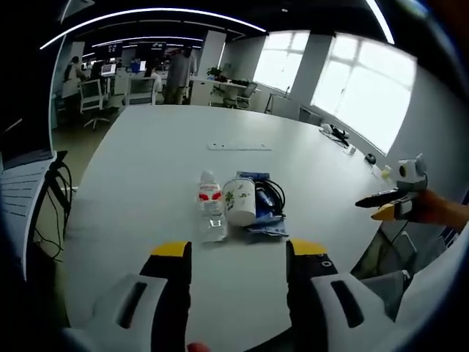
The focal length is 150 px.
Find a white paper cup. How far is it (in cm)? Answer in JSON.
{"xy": [238, 190], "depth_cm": 29.9}
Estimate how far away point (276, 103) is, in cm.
168.9
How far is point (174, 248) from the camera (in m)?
0.095
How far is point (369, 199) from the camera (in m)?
0.258
